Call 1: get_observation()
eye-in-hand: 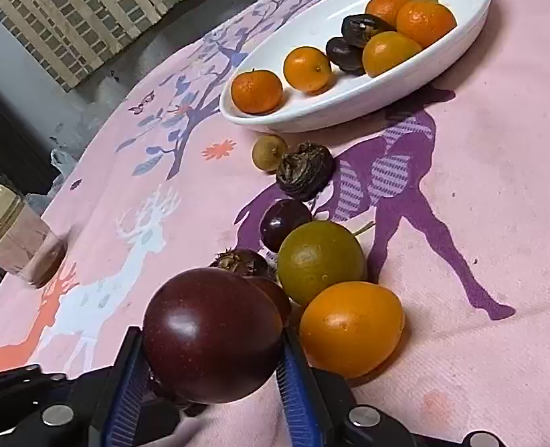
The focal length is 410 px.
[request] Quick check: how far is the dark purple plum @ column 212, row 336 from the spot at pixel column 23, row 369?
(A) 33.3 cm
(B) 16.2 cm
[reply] B
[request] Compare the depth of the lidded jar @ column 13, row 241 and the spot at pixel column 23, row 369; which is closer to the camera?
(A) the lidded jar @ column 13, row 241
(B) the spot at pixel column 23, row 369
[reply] B
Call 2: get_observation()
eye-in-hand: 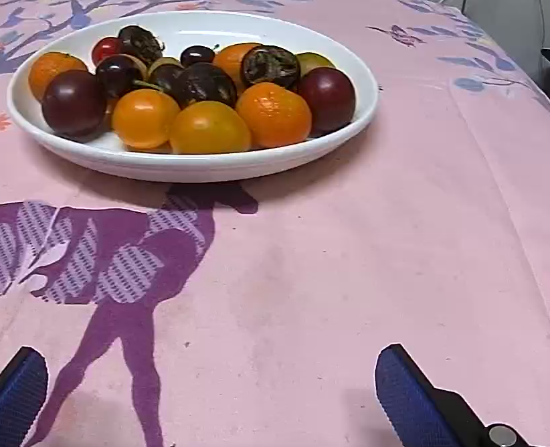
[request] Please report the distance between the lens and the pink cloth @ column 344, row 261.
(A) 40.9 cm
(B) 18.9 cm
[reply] B
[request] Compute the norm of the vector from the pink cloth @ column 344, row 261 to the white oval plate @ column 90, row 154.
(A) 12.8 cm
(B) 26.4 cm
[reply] A
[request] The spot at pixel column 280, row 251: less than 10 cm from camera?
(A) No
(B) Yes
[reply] A
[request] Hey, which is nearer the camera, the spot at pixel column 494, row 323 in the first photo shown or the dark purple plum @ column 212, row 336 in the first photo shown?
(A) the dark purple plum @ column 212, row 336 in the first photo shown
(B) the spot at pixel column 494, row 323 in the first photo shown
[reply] A
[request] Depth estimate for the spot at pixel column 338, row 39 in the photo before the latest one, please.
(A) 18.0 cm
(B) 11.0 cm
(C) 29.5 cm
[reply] C
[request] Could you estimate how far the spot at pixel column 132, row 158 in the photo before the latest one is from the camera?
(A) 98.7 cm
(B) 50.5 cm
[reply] B
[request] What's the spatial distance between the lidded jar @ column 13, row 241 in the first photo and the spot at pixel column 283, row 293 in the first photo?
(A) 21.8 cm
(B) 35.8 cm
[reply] B
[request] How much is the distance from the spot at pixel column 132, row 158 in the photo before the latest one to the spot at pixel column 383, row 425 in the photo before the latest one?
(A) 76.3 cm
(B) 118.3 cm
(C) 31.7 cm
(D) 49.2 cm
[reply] D
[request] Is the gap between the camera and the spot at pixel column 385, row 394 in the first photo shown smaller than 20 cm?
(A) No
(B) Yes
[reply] B
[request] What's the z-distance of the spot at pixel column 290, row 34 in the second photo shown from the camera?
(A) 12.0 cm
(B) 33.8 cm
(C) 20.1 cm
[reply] B
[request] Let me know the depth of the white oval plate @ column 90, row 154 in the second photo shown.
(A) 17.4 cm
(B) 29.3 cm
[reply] A
